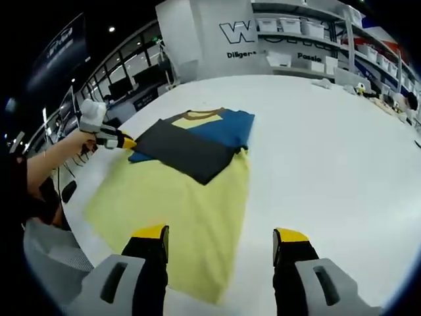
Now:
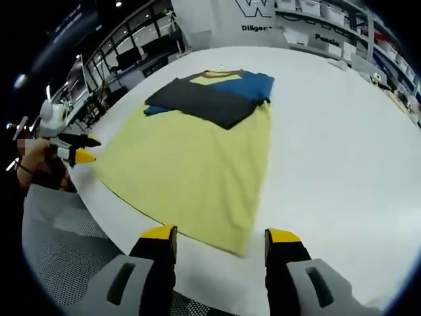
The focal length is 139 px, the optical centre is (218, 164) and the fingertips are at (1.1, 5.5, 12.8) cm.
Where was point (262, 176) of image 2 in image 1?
[237, 235]
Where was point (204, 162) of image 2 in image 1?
[181, 221]
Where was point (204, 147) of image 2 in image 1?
[181, 205]
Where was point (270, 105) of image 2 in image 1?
[248, 151]
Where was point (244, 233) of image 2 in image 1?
[220, 286]
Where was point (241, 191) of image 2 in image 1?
[216, 250]
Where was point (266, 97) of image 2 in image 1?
[243, 143]
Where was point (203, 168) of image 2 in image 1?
[180, 228]
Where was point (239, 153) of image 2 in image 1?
[214, 212]
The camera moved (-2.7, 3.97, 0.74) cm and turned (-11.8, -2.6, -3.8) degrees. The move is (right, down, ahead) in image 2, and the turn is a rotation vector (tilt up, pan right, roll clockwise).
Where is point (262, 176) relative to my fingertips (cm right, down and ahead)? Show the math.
Same point in image 1: (237, 235)
Lens distortion: too large to triangulate
Depth by eye: about 15.5 cm
Right of the camera: about 5.1 cm
Down from the camera: about 1.4 cm
From the fingertips = (right, down, depth) - fingertips = (5.1, 1.4, 15.5) - (1.1, 5.5, 12.8) = (4.0, -4.1, 2.7) cm
Between the fingers? no
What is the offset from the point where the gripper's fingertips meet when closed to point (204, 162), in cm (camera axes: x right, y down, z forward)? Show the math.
Same point in image 1: (181, 221)
Lens distortion: too large to triangulate
Depth by eye: about 18.2 cm
Right of the camera = (x - centre x) * depth / focal length = (204 - 218) * 18.2 / 139 = -1.8 cm
Down from the camera = (y - centre y) * depth / focal length = (162 - 164) * 18.2 / 139 = -0.3 cm
From the fingertips = (right, down, depth) - fingertips = (-1.8, -0.3, 18.2) - (1.1, 5.5, 12.8) = (-2.9, -5.8, 5.4) cm
Between the fingers? no
